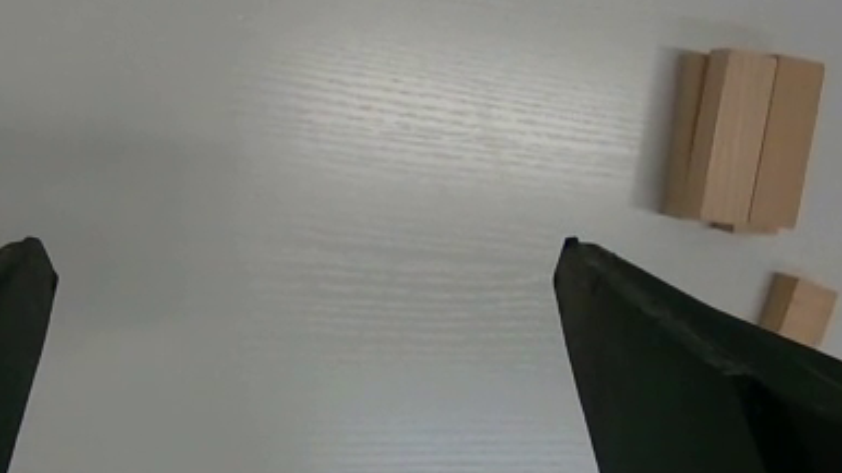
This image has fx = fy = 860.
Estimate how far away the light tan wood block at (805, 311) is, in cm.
38.4
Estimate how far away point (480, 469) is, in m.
0.384
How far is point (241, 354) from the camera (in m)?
0.357
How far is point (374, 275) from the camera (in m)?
0.366
